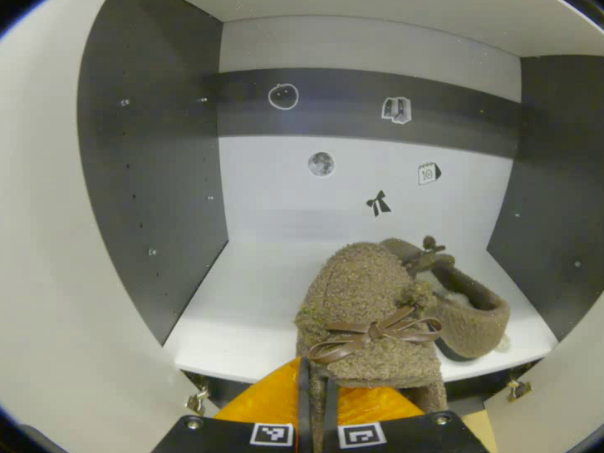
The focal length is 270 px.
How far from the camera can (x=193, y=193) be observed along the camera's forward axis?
0.315 m

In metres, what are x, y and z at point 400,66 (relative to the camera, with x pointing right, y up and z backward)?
(0.129, 0.241, -0.275)

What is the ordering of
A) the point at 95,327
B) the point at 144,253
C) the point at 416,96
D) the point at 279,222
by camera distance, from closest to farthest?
the point at 95,327 < the point at 144,253 < the point at 416,96 < the point at 279,222

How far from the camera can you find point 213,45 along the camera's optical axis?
0.266m

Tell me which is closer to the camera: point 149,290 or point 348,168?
point 149,290

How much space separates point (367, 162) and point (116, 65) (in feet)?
1.134

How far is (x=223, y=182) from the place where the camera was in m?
0.409

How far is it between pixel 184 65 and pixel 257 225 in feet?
0.999

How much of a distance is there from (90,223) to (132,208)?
5.4 cm

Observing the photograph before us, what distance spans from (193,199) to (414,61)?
0.360 metres

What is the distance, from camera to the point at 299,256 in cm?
40.4

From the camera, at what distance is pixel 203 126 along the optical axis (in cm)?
31.5

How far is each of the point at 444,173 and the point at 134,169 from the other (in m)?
0.403

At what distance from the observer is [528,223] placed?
1.007ft

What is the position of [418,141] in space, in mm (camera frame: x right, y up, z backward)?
(167, 139, -339)

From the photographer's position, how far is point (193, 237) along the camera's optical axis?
0.321 metres

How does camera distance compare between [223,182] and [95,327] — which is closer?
[95,327]

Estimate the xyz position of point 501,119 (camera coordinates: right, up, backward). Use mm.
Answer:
(310, 191, -294)

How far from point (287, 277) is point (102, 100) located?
1.023 feet

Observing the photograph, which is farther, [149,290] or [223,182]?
[223,182]

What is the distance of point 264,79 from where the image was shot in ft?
1.034

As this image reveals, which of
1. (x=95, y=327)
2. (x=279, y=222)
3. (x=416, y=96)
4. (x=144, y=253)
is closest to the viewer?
(x=95, y=327)

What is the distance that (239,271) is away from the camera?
36.5cm
